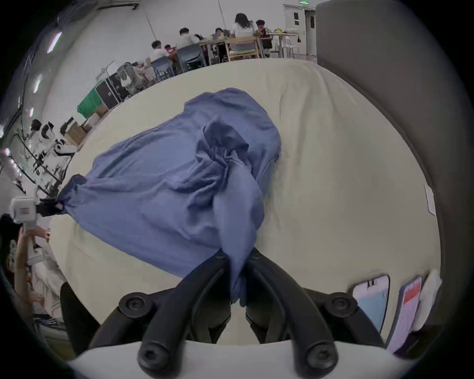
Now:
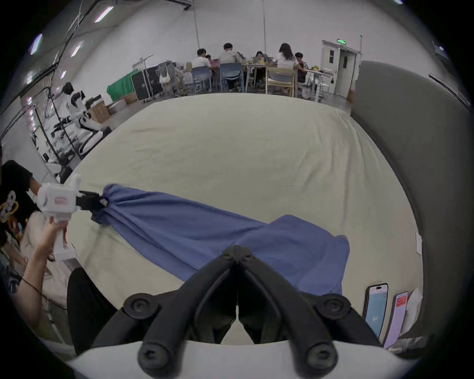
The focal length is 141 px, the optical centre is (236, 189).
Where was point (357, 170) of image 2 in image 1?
[321, 108]
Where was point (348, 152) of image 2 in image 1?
[307, 92]
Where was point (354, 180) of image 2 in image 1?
[315, 120]
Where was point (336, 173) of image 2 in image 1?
[285, 116]
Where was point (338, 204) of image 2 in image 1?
[286, 154]
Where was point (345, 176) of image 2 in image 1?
[301, 117]
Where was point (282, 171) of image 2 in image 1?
hidden
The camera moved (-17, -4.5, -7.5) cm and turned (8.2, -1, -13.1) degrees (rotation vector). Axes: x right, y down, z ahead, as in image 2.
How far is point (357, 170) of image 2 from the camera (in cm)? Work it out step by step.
Match in image 1: (321, 108)
Lens distortion: too large to triangulate
Estimated depth ≈ 38.2 cm
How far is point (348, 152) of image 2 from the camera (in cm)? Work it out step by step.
Match in image 1: (307, 92)
Lens distortion: too large to triangulate
Estimated depth ≈ 44.6 cm
